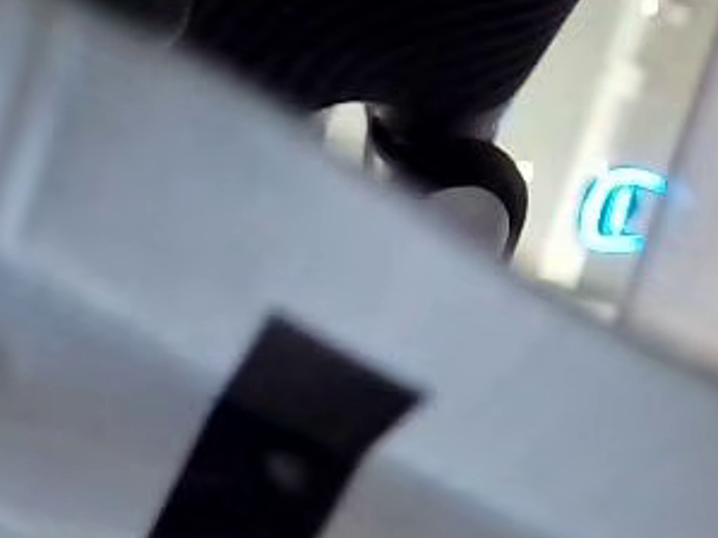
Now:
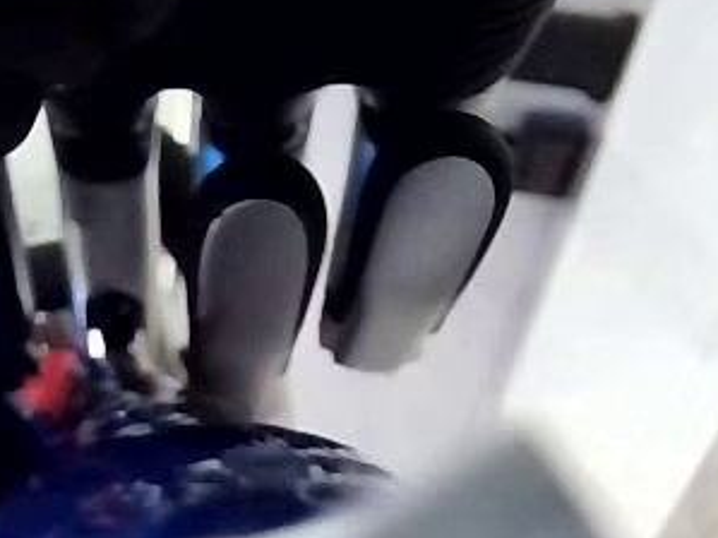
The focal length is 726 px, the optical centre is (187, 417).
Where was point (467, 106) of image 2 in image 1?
on the gripper
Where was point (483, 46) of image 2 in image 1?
on the gripper
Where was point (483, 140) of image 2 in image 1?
on the gripper
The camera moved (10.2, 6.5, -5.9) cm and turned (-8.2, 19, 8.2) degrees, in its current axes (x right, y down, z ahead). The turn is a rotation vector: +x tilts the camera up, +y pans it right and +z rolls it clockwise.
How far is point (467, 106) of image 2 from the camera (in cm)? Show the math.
In image 1: it moves with the camera, so can't triangulate
Depth by eye: about 9.8 cm
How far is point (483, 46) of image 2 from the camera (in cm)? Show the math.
In image 1: it moves with the camera, so can't triangulate
Depth by eye: about 8.7 cm
